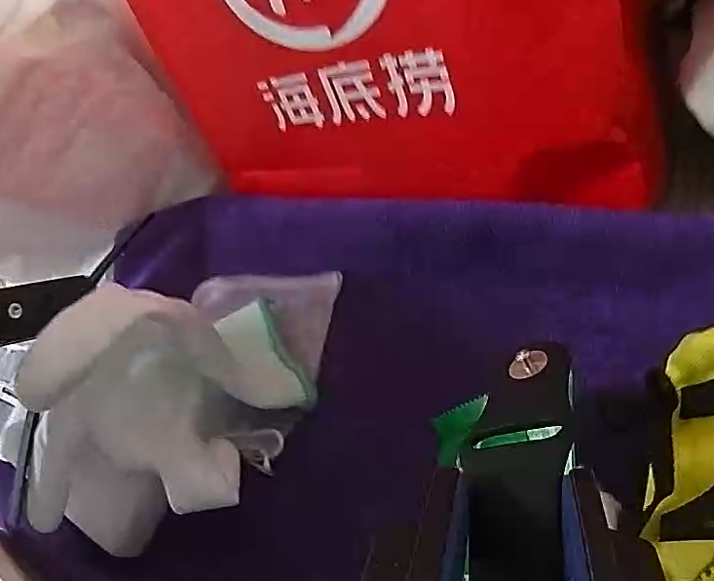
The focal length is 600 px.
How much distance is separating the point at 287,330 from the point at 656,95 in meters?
0.189

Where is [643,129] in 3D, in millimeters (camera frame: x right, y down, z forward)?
(107, -64, 206)

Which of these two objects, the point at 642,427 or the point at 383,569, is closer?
the point at 383,569

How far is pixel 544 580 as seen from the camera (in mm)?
98

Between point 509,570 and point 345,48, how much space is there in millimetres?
196

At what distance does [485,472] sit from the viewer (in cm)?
11.7

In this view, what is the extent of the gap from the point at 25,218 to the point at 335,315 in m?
0.196

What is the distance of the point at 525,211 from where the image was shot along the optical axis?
0.758 ft

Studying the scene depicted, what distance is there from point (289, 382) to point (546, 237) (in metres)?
0.118

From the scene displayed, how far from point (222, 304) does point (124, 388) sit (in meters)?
0.114

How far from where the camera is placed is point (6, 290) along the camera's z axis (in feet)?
0.613

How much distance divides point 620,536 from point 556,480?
0.026 m

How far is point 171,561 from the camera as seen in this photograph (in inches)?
8.39

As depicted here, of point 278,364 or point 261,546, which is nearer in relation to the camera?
point 261,546

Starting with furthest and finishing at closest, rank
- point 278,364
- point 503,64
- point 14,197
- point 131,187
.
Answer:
point 131,187, point 14,197, point 278,364, point 503,64

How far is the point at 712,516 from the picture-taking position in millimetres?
133

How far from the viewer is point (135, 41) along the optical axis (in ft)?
1.194

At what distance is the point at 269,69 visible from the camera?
0.253m

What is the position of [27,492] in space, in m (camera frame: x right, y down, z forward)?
(-0.126, 0.068, 0.188)

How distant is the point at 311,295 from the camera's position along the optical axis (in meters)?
0.284

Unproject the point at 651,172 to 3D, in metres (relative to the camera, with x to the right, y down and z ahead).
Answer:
(0.116, -0.050, 0.218)

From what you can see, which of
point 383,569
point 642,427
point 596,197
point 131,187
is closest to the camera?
point 383,569

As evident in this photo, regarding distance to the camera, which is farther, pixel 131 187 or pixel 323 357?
pixel 131 187
